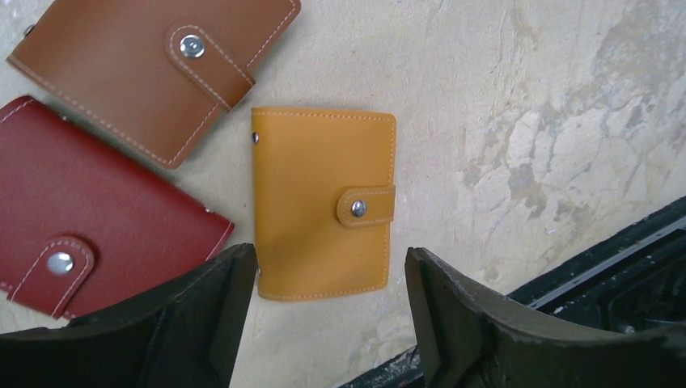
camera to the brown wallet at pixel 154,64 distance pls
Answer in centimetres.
The brown wallet at pixel 154,64 sits about 15.2 cm away.
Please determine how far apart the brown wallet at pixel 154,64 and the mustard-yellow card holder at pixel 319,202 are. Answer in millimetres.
approx 100 mm
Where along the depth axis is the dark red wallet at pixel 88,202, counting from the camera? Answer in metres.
About 0.153 m from the camera.
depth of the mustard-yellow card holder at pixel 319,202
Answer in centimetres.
I'd say 18.8 cm.
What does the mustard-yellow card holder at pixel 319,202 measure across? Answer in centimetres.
I'd put it at 7.8 cm.
